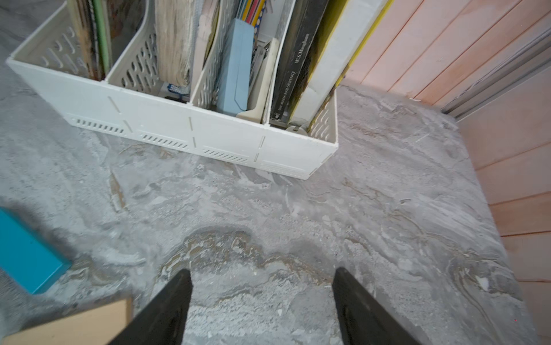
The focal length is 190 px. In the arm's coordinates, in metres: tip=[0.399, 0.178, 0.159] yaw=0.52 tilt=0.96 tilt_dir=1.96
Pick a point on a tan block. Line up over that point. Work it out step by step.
Tan block: pixel (74, 325)
Where the gripper would land: (242, 279)
Error right in the picture ≈ -0.148 m
Error up in the picture ≈ -0.035 m
Picture right, in the arm's axes = (cos(yaw), sin(yaw)) = (cos(0.52), sin(0.52)) = (0.868, 0.497)
Picture up, in the arm's axes = (-sin(yaw), cos(yaw)) = (-0.497, 0.868)
Move = error right × picture right + error up × picture up = -0.148 × (0.868, 0.497) + (-0.035) × (-0.497, 0.868) = (-0.111, -0.104) m
New position = tip + move = (0.399, 0.178) + (-0.111, -0.104) = (0.288, 0.074) m
Length of the move = √((-0.111)² + (-0.104)²) = 0.152 m
Lined up before the move (within 0.02 m)? 0.152 ≥ 0.02, so no
